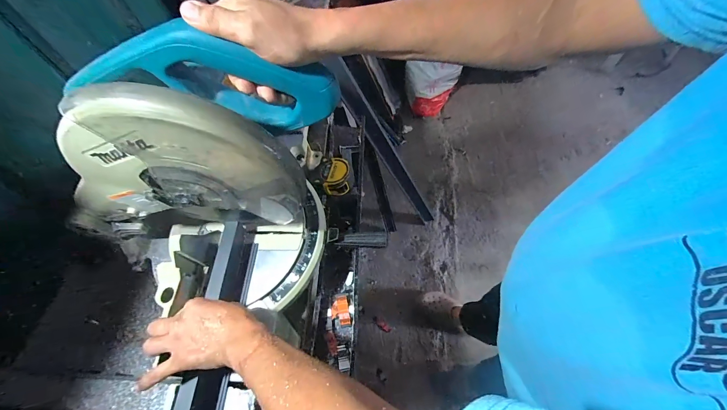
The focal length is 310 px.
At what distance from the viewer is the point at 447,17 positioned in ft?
0.958

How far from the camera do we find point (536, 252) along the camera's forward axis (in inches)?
14.62

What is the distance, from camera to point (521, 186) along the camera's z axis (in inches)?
65.16

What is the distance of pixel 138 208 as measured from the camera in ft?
1.438

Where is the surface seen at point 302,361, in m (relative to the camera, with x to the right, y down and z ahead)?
(-0.057, 0.147, 0.291)

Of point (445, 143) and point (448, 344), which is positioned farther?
point (445, 143)

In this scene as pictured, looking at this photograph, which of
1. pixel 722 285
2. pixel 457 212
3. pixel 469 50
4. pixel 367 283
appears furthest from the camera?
pixel 457 212

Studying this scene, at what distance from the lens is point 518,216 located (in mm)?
1542

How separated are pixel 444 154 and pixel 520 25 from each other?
4.802 ft

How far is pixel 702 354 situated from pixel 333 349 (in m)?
0.496

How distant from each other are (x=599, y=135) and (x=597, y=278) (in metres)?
1.813

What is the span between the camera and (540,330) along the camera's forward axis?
13.33 inches

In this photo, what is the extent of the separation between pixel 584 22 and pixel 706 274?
0.788ft

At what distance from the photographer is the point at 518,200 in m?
1.602

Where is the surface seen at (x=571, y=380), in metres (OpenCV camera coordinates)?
(0.191, 0.161, 0.282)

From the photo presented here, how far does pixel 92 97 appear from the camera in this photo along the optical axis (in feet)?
0.898

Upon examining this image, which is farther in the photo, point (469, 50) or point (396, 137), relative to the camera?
point (396, 137)

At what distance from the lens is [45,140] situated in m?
0.701

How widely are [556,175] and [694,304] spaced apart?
5.679 feet

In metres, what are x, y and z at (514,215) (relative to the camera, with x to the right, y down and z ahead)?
(0.754, 0.053, 1.541)

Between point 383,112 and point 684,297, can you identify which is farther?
point 383,112

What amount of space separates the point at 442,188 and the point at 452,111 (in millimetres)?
545

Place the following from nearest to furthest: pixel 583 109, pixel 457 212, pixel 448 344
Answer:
1. pixel 448 344
2. pixel 457 212
3. pixel 583 109
